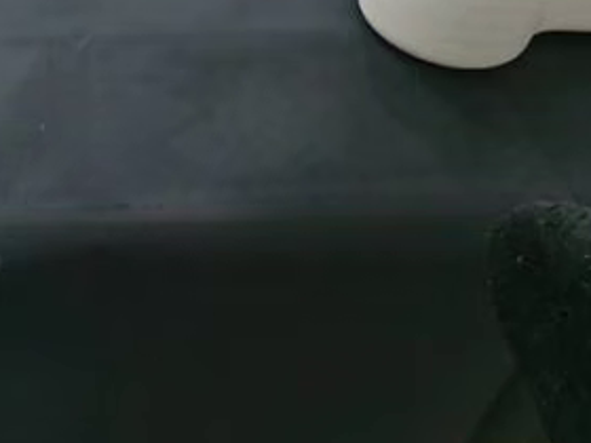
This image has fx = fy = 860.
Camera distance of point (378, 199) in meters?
0.223 meters.
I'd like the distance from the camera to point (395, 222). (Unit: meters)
0.223 meters.
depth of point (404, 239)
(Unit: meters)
0.224 meters.
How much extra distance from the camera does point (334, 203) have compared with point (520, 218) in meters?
0.116 meters.
